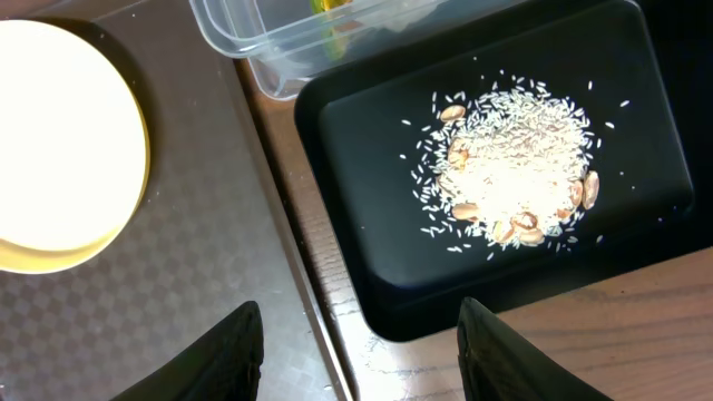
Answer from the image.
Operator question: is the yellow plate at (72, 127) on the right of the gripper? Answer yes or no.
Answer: No.
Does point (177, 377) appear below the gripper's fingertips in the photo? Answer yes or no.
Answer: Yes.
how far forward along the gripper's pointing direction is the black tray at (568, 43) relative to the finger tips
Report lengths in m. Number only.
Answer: 0.215
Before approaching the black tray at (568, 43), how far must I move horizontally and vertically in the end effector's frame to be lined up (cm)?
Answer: 15.6 right; 6.6 up
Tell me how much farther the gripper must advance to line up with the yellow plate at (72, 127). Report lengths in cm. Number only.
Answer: 20.5
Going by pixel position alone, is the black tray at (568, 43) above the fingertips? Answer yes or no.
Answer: Yes.
